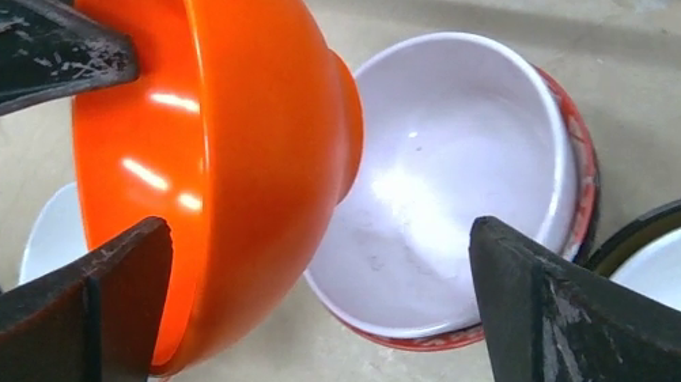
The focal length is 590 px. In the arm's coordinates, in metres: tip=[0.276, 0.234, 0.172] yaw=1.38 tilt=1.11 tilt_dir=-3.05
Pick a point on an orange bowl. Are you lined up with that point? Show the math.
Orange bowl: at (218, 144)
Spot straight below the gripper: (451, 235)
Offset right in the image: about 0.011 m (measured parallel to the ground, though from here the point appears left of the landing spot)
Offset up in the image: about 0.011 m
Image right, in the arm's axes = (cos(yaw), sin(yaw)) = (cos(1.38), sin(1.38)) = (0.190, 0.982)
Image up, in the arm's axes = (-sin(yaw), cos(yaw)) = (-0.982, 0.190)
Move = offset right * image right + offset up * image up = 0.011 * (0.190, 0.982) + 0.011 * (-0.982, 0.190) = (-0.009, 0.013) m
Target = tip + move = (0.276, 0.234) + (-0.009, 0.013) = (0.267, 0.247) m
Distance to move = sqrt((-0.009)^2 + 0.013^2) = 0.016 m
Lined up (within 0.02 m)? 0.016 < 0.02, so yes
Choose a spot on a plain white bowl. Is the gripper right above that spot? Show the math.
Plain white bowl: at (466, 158)
Spot straight below the gripper: (451, 235)
Offset right in the image: about 0.006 m
Offset up in the image: about 0.032 m
Image right, in the arm's axes = (cos(yaw), sin(yaw)) = (cos(1.38), sin(1.38)) = (0.190, 0.982)
Image up, in the arm's axes = (-sin(yaw), cos(yaw)) = (-0.982, 0.190)
Move = offset right * image right + offset up * image up = 0.006 * (0.190, 0.982) + 0.032 * (-0.982, 0.190) = (-0.030, 0.012) m
Target = tip + move = (0.276, 0.234) + (-0.030, 0.012) = (0.246, 0.246) m
Distance to move = sqrt((-0.030)^2 + 0.012^2) = 0.032 m
Lined up (within 0.02 m)? 0.032 >= 0.02, so no
